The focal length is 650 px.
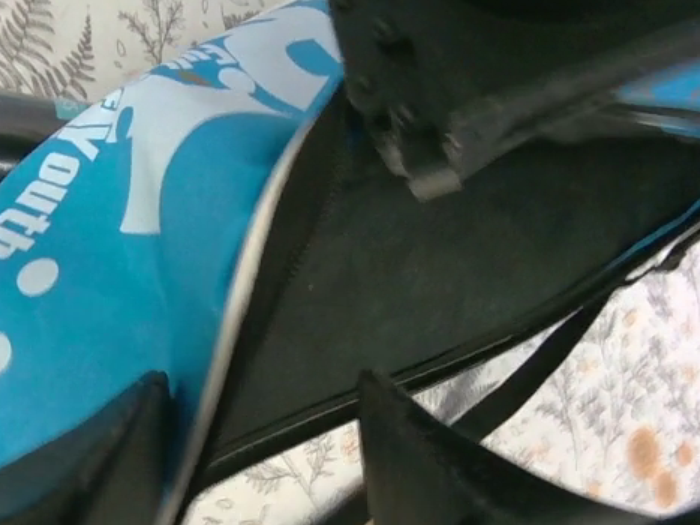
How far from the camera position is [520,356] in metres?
0.470

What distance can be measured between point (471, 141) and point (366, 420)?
5.8 centimetres

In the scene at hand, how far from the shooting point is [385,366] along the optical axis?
301 millimetres

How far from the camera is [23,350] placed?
137 millimetres

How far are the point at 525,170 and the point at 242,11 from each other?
18.9cm

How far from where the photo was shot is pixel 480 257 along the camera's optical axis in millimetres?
306

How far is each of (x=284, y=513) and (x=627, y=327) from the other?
0.330 meters

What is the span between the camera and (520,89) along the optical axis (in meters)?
0.120

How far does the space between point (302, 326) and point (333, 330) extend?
1.4 centimetres

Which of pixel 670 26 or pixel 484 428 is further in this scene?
pixel 484 428

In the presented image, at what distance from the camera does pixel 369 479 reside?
13.1 cm

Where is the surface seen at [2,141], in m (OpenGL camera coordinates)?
(-0.131, 0.046, -0.233)

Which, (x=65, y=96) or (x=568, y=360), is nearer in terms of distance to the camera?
(x=65, y=96)

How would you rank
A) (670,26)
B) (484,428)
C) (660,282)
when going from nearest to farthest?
(670,26)
(484,428)
(660,282)

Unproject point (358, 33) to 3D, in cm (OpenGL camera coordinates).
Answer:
(0.1, 4.7, -13.8)

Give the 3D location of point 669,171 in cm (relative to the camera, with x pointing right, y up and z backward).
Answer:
(15.4, 4.4, -34.2)

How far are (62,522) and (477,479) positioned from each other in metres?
0.052

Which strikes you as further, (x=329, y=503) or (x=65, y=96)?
(x=329, y=503)

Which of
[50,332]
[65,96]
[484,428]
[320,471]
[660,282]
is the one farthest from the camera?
[660,282]

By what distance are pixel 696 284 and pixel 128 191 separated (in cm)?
57.2

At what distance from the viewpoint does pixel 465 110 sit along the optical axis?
122 mm

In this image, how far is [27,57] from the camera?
308 millimetres

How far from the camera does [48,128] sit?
0.241 m
